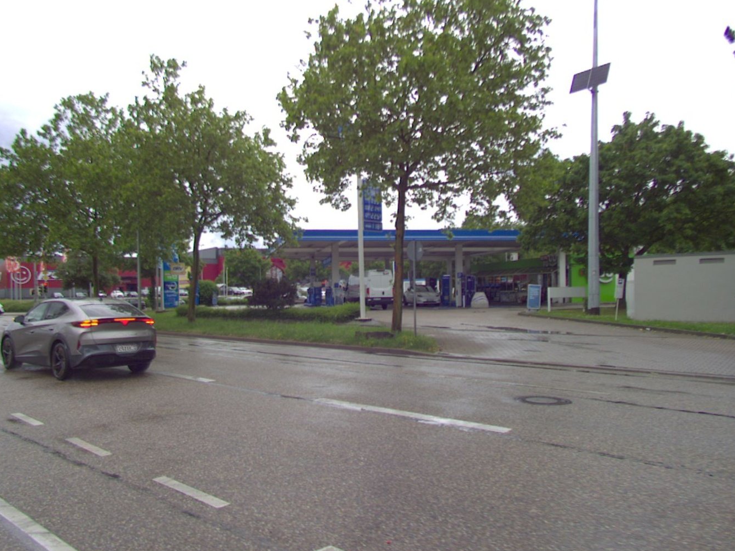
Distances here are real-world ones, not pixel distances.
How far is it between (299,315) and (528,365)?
15.9 metres

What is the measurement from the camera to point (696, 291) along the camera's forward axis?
22.8 metres

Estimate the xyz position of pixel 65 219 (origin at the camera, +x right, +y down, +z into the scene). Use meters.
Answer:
(-17.32, -3.15, 30.53)

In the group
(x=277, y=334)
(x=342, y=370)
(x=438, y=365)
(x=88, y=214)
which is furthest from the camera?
(x=88, y=214)

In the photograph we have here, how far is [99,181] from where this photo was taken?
81.8ft

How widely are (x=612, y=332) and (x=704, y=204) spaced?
12.3m

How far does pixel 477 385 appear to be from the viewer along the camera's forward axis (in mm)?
9901

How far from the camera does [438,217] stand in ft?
67.9

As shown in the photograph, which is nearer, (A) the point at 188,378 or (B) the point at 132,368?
(B) the point at 132,368

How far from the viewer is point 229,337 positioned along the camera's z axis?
21.7 meters

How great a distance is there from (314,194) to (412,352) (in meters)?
8.94

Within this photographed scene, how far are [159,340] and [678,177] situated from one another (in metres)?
26.1

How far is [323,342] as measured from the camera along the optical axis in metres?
18.1

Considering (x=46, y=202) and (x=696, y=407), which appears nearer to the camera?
(x=696, y=407)

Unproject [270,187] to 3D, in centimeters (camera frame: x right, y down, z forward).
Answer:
(-453, -395, 2532)

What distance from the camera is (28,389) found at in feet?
31.0

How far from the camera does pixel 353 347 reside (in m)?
17.1

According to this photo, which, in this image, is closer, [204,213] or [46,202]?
[204,213]

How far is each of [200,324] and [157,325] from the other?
17.4 m

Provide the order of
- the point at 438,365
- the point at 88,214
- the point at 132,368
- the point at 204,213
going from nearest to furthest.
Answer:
the point at 132,368
the point at 438,365
the point at 204,213
the point at 88,214

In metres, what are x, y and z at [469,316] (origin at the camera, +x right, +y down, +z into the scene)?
(5.83, 2.34, 32.21)

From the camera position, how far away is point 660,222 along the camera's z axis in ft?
92.3

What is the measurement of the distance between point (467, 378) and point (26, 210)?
2834 centimetres
